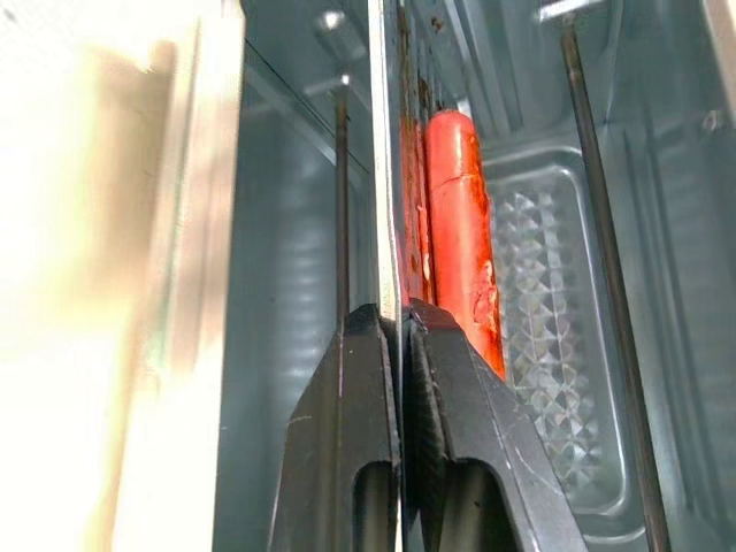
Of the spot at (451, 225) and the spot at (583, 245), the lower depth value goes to the spot at (451, 225).
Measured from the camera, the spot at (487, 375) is 6.9 centimeters away.
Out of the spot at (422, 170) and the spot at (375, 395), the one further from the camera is the spot at (422, 170).
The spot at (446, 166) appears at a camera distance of 13.2 centimeters.
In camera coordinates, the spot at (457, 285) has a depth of 12.0 centimeters.
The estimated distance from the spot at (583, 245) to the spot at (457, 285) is 24.2 centimeters.
